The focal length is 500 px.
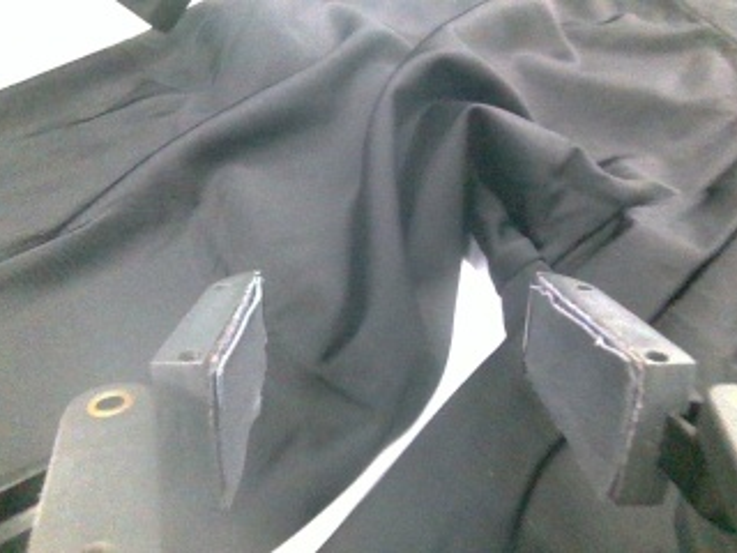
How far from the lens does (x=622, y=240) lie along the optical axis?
0.138 metres

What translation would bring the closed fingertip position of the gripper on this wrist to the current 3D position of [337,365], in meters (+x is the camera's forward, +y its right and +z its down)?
(0.018, -0.013, 0.015)

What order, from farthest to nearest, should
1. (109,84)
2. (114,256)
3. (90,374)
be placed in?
(109,84) → (114,256) → (90,374)

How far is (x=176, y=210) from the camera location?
16.1 cm

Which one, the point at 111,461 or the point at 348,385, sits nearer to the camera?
the point at 111,461

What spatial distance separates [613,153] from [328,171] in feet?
0.344

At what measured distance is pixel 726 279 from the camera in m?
0.157

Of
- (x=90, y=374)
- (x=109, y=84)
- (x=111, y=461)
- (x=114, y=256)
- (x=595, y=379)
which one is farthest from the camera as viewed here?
(x=109, y=84)

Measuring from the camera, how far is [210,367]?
6.8 cm

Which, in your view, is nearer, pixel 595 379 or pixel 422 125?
pixel 595 379

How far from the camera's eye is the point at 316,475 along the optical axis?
0.120 metres

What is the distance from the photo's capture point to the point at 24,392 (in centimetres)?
11.4

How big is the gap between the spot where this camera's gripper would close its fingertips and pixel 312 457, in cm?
4.1

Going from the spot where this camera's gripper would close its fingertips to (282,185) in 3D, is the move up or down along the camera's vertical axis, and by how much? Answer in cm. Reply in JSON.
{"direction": "up", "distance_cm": 4.0}

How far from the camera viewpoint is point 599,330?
8.1cm

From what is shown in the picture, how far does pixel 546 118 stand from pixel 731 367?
10.5cm

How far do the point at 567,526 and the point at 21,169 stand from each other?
19.4 centimetres

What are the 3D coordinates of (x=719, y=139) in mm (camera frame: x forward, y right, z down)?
(193, 133, -52)

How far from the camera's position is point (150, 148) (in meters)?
0.171

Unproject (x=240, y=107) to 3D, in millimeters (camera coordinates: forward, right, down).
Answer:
(182, -47, -62)

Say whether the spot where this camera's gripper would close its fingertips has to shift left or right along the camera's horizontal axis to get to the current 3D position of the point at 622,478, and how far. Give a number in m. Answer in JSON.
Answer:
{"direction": "right", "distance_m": 0.032}

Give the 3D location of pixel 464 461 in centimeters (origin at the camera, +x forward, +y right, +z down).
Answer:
(12.2, 2.3, 4.5)

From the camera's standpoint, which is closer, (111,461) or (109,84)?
(111,461)

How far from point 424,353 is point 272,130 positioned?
0.101 m

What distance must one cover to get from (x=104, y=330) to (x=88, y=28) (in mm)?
151

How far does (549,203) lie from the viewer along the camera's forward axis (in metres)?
0.148
